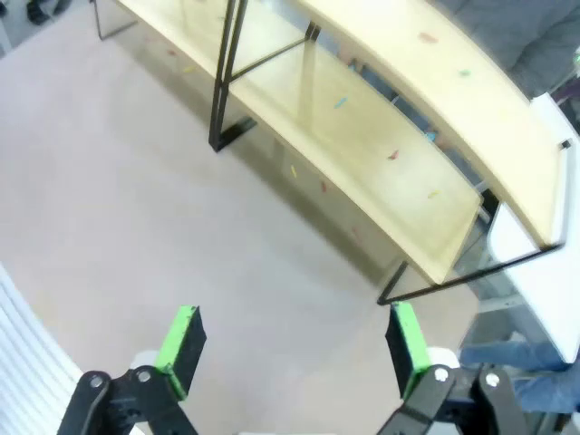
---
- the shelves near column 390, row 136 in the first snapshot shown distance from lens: 18 inches
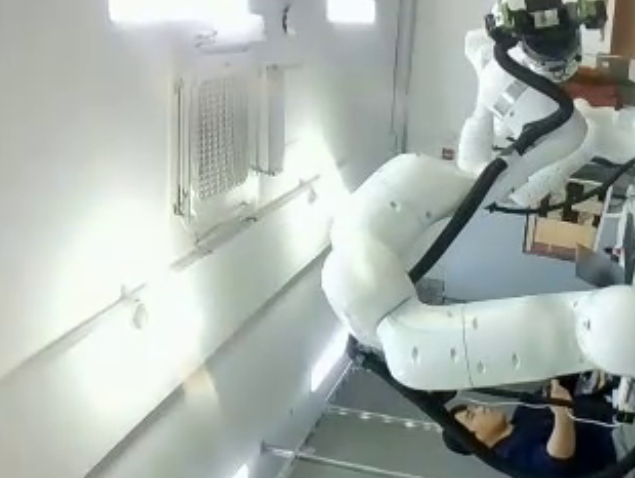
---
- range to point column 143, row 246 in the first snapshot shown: 19 inches
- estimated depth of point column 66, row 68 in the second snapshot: 93 inches
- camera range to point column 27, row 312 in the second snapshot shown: 92 inches
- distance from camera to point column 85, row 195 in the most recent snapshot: 101 inches
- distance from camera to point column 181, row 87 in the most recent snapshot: 119 inches
